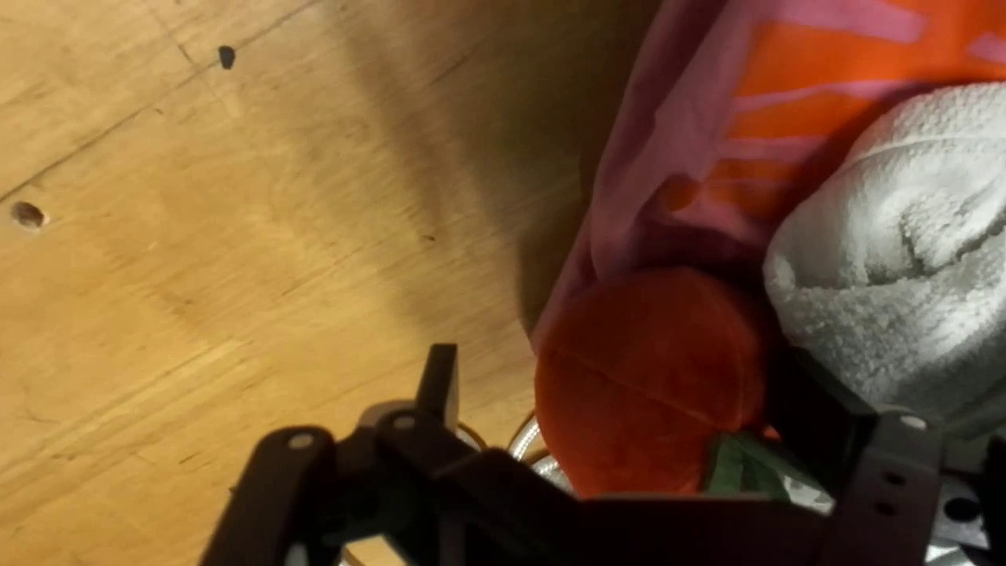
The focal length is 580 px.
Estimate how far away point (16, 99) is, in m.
0.175
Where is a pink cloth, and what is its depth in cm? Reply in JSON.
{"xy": [669, 148], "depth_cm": 15.0}
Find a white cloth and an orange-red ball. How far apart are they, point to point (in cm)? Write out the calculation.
White cloth: pixel (927, 339), depth ≈ 14.5 cm
Orange-red ball: pixel (644, 356), depth ≈ 15.2 cm
Offset across the image ≈ 6.9 cm
Depth offset = 15.2 - 14.5 = 0.7 cm
Straight-line distance = √(offset across the image² + depth offset²) = √(6.9² + 0.7²) = 6.9 cm
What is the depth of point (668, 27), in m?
0.160
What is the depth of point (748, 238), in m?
0.169
